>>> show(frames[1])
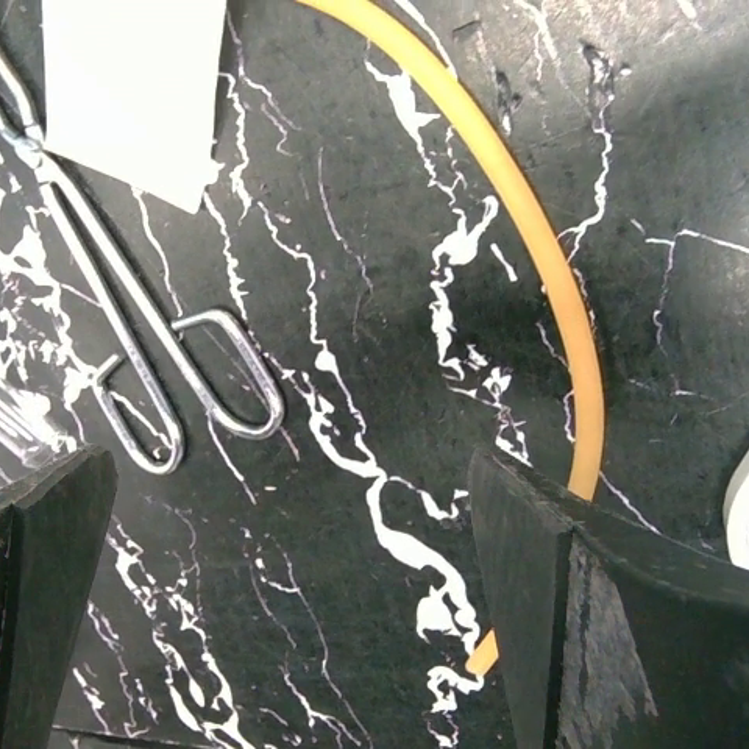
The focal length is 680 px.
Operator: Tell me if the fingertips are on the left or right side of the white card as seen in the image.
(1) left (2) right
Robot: 2
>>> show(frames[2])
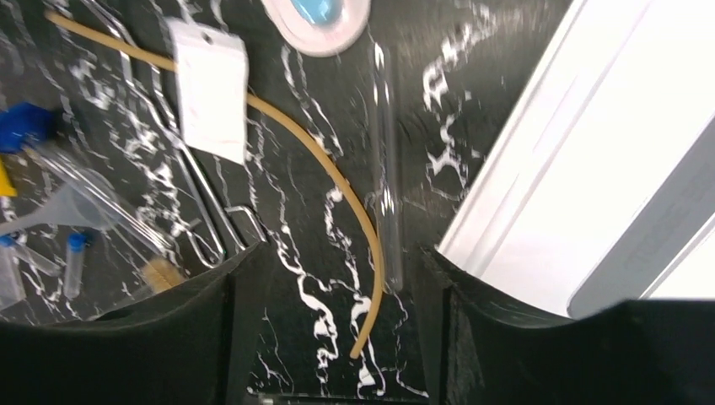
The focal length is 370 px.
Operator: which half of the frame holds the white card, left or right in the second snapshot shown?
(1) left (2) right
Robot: 1
